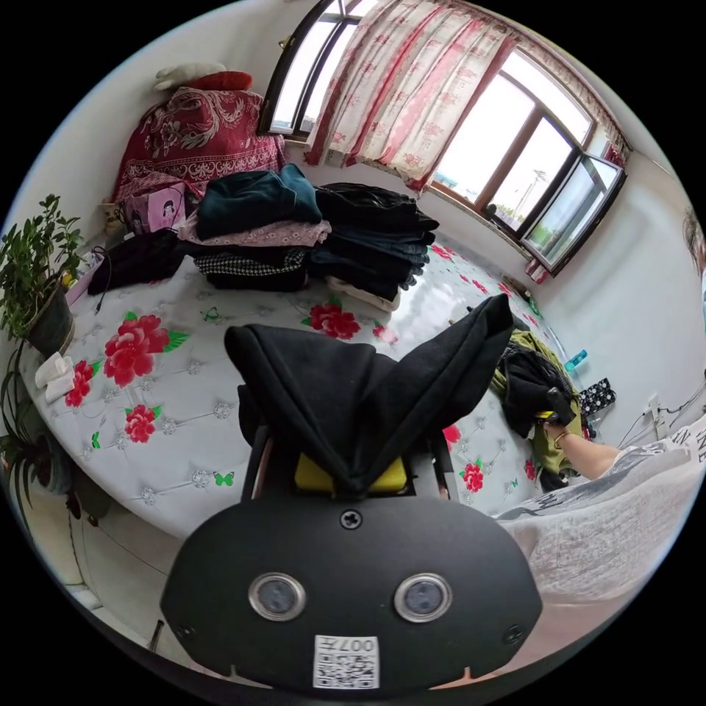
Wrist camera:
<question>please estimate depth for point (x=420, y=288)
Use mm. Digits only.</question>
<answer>1092</answer>
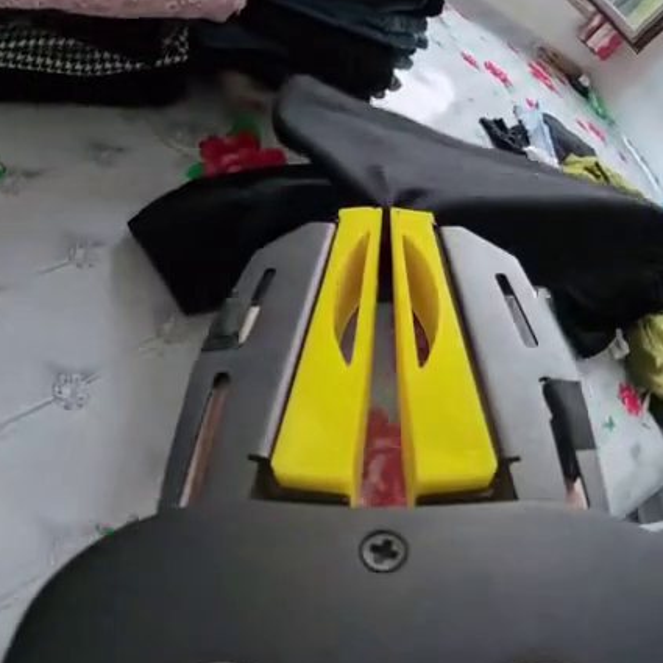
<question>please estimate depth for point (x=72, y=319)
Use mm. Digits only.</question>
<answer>497</answer>
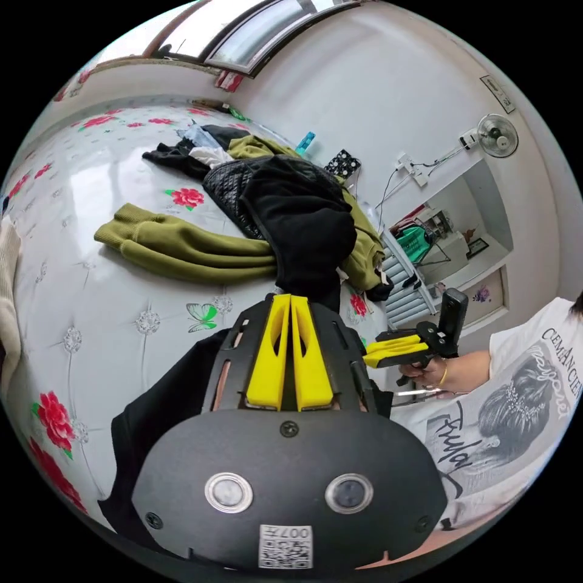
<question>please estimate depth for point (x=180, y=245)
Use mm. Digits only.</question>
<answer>260</answer>
